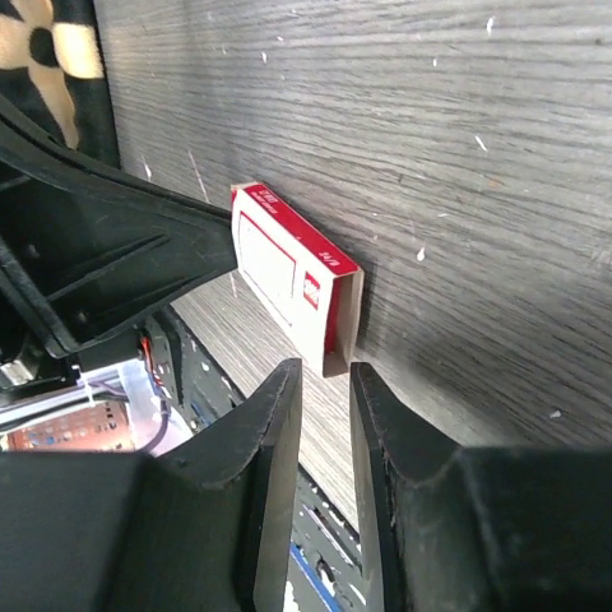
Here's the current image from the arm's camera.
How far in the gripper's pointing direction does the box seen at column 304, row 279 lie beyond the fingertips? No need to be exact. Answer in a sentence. The remaining forward travel before the fingers are even with the box seen at column 304, row 279 is 2 centimeters.
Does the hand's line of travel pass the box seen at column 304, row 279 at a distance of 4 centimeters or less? Yes.
